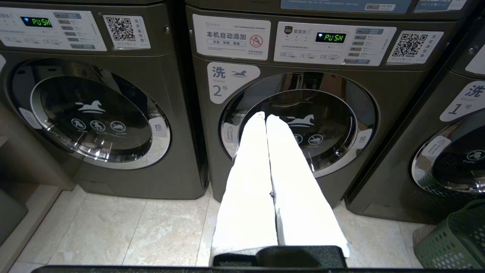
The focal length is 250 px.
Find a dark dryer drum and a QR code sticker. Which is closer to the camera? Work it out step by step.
Dark dryer drum: pixel (96, 93), depth ≈ 81.2 cm
QR code sticker: pixel (410, 44), depth ≈ 60.9 cm
Compare the depths: 60.9 < 81.2
Answer: QR code sticker
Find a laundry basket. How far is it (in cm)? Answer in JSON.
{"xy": [450, 248], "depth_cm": 95.1}
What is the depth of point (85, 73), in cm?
74.3
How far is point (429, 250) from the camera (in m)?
1.060
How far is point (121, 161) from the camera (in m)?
1.051
